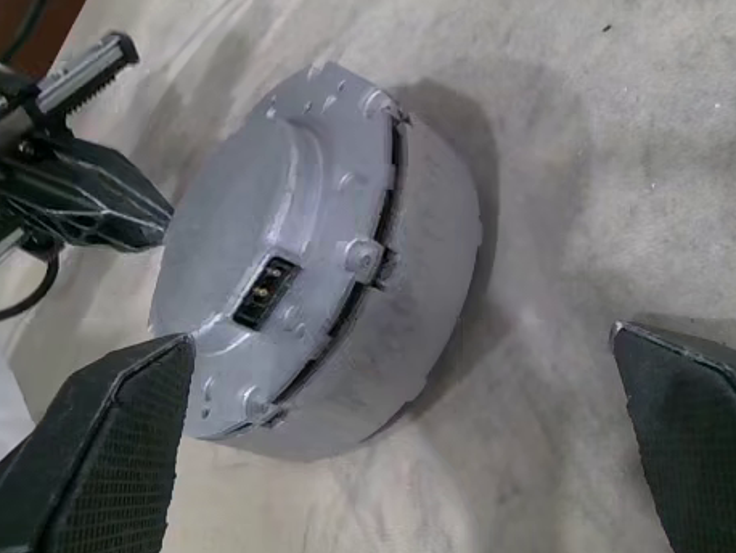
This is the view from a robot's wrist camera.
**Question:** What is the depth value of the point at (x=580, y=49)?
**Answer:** Roughly 133 mm.

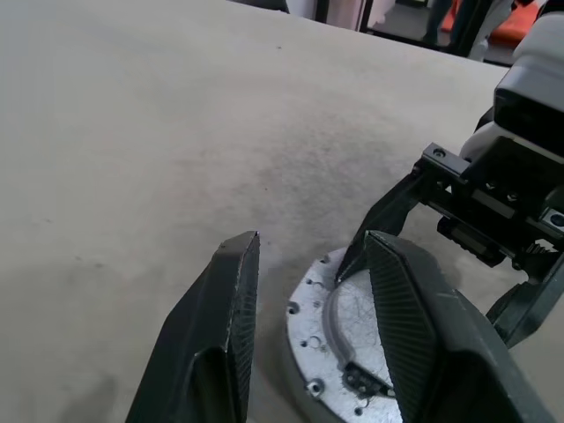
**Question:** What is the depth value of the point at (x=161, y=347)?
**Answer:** Roughly 65 mm.

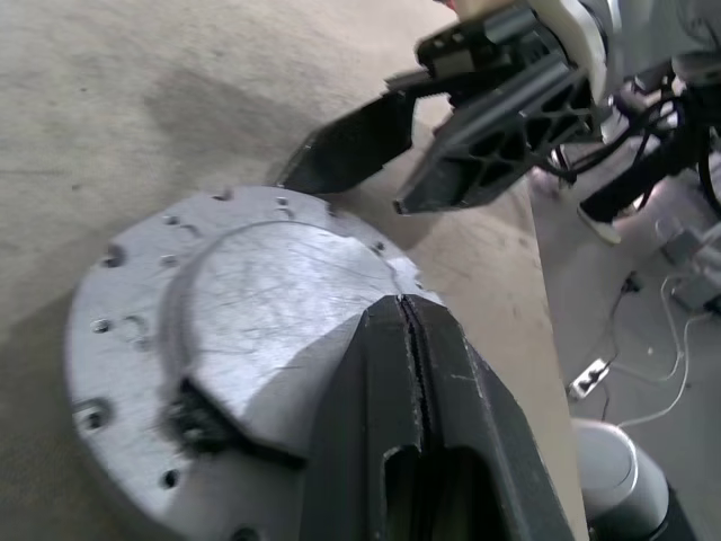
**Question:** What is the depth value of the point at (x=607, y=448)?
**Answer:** Roughly 325 mm.

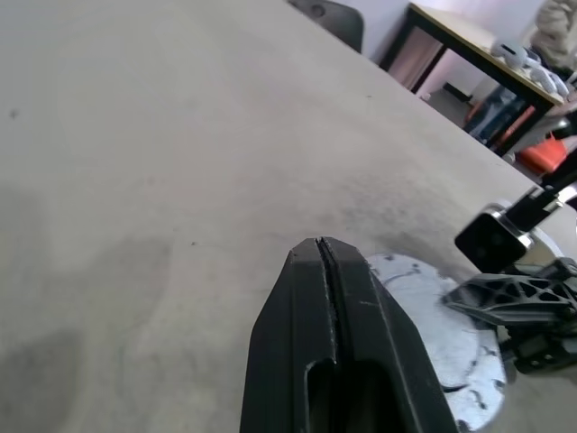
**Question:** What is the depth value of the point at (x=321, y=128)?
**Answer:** Roughly 363 mm.

